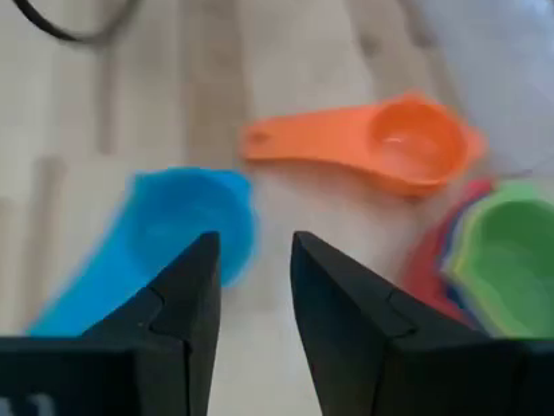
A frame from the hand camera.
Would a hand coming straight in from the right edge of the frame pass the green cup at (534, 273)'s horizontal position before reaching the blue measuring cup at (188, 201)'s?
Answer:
yes
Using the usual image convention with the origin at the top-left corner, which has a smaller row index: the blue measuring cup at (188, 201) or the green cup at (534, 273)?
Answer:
the blue measuring cup
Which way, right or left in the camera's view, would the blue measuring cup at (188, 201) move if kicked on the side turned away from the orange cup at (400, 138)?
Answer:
right
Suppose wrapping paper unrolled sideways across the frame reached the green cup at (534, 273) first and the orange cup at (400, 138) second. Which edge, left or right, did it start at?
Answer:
right
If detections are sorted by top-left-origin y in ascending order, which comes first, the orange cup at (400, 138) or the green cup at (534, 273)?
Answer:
the orange cup
